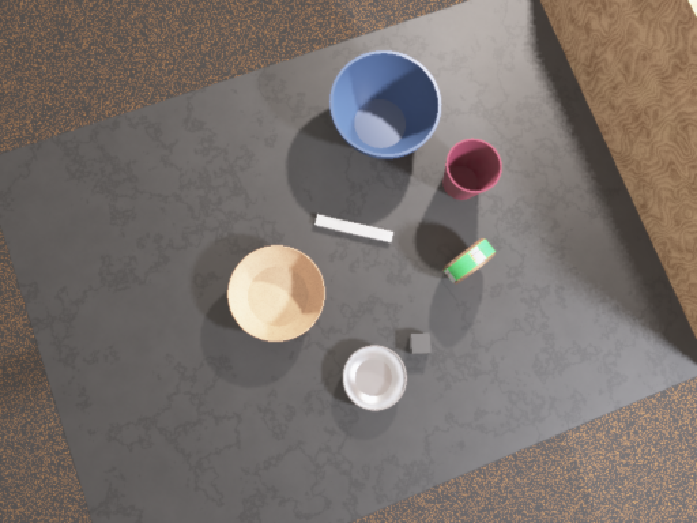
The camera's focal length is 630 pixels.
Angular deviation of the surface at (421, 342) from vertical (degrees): 90
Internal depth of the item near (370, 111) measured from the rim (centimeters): 9
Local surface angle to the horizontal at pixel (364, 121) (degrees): 0
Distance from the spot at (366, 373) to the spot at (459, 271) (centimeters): 23
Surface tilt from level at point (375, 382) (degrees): 0
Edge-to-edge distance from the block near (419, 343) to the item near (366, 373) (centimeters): 2
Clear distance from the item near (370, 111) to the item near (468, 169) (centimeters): 4
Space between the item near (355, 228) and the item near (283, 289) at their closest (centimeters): 7
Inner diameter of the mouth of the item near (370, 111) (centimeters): 17
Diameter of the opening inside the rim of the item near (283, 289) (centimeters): 15
